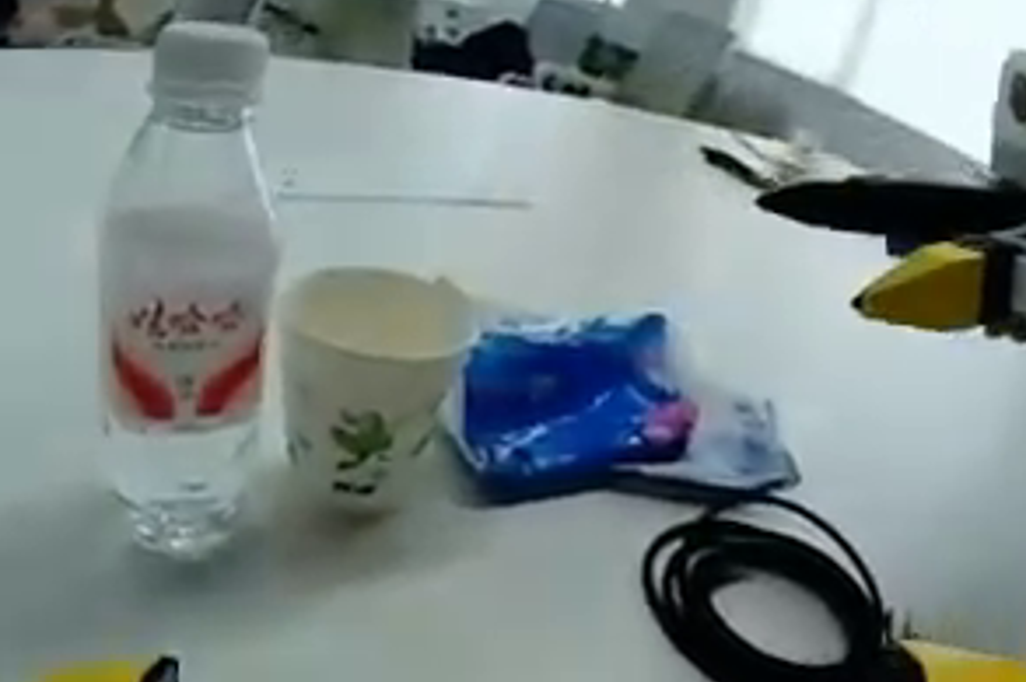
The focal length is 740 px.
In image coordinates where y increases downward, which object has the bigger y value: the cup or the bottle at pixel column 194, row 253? The cup.
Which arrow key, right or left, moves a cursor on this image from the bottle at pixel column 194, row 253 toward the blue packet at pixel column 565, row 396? Right.
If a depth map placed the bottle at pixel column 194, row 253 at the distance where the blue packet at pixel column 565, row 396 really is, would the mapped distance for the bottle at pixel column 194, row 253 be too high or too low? Too high.
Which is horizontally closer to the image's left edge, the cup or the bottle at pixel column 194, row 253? The bottle.
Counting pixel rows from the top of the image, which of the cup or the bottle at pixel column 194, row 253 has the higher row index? The cup.
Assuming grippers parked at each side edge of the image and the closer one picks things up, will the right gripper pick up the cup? No.
